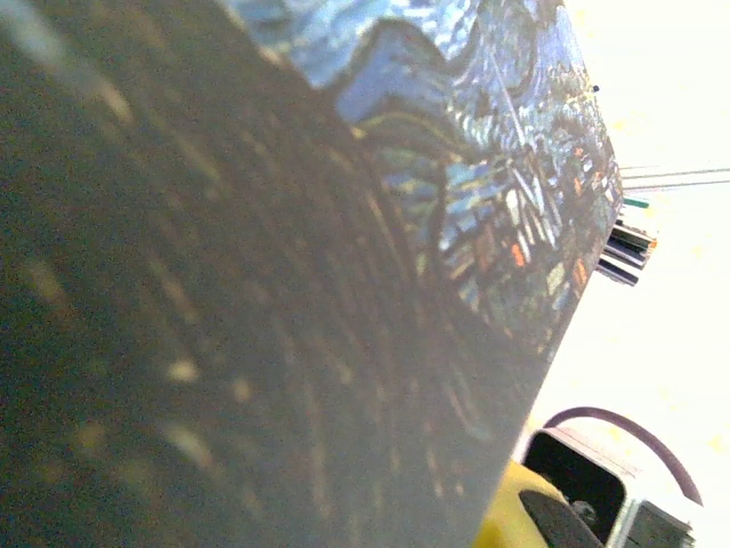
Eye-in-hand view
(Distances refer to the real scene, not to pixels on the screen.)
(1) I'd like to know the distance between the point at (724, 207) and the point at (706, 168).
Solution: 2.6 inches
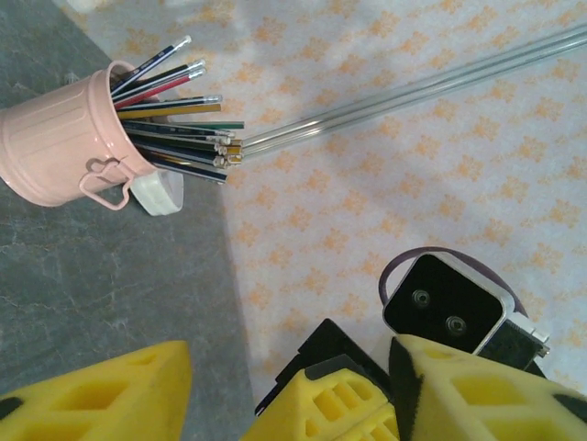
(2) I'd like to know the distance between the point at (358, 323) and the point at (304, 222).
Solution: 9.4 inches
